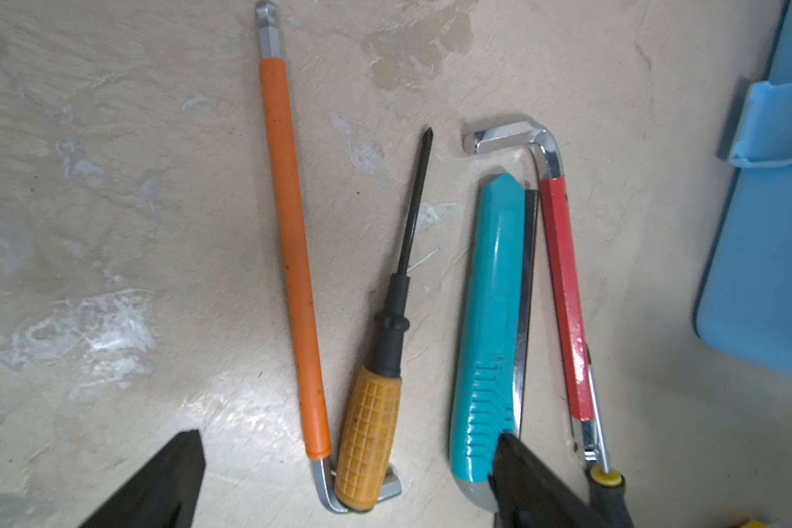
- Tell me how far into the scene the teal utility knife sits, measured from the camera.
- About 6.6 inches
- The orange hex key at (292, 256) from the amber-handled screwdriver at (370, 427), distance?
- About 3.0 inches
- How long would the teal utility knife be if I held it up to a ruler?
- About 6.0 inches
